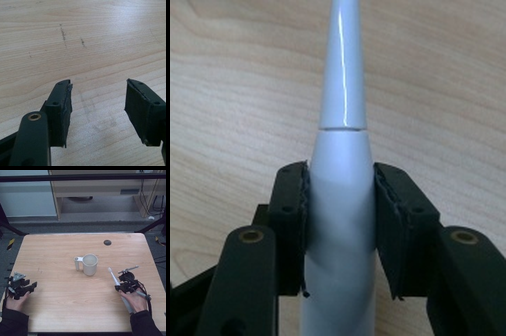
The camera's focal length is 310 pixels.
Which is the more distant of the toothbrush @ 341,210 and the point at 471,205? The point at 471,205 is the farther one.
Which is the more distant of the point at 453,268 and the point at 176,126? The point at 176,126 is the farther one.
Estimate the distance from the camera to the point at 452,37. Roughly 15.8 centimetres from the viewpoint.
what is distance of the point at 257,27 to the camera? It's roughly 16.1 centimetres from the lens.
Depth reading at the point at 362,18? Close to 16.1 centimetres.
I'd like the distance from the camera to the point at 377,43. 15.8 centimetres or so.
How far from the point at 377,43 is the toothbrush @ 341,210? roughly 10.4 centimetres
